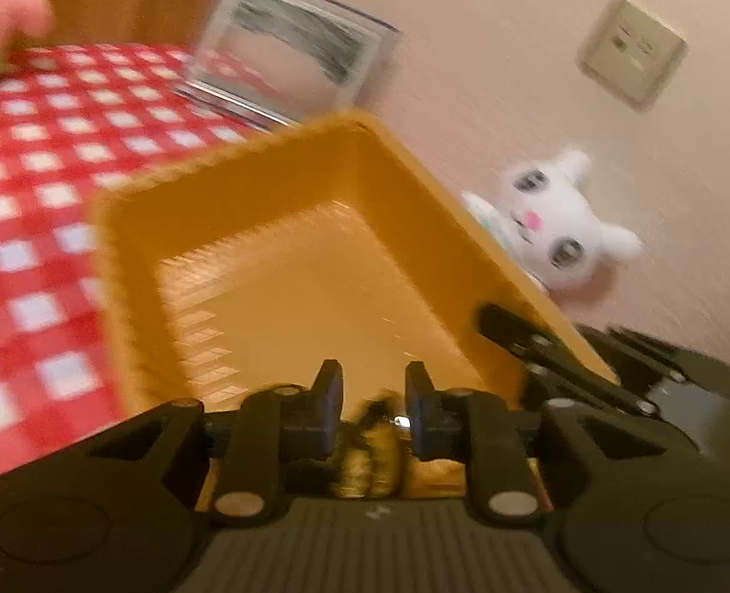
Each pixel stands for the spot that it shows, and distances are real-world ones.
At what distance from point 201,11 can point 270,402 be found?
28.31 inches

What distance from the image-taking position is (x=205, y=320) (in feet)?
0.957

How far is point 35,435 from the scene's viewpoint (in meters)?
0.193

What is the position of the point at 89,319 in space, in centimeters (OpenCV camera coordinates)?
(-17.4, 1.8, 25.9)

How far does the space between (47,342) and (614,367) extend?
12.58 inches

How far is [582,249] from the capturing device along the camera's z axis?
0.368m

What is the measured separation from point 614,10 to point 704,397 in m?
0.380

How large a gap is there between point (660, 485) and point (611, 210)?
0.431 metres

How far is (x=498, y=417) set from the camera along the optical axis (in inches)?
3.59

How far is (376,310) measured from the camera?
1.025ft

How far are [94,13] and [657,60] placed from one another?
2.252ft

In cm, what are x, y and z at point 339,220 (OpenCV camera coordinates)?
(-2.0, -5.8, 35.4)

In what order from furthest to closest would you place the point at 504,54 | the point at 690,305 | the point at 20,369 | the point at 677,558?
1. the point at 504,54
2. the point at 690,305
3. the point at 20,369
4. the point at 677,558

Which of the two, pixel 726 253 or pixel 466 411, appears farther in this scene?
pixel 726 253

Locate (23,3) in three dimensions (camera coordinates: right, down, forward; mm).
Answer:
(-370, -299, 320)

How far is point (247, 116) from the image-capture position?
51.0 cm

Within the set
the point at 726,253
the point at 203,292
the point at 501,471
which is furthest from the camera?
the point at 726,253

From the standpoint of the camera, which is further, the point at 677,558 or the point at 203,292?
the point at 203,292

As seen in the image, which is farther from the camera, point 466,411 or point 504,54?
point 504,54

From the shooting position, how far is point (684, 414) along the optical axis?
162 mm

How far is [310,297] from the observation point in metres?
0.313

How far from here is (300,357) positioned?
287 millimetres

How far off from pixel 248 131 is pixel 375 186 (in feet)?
0.852
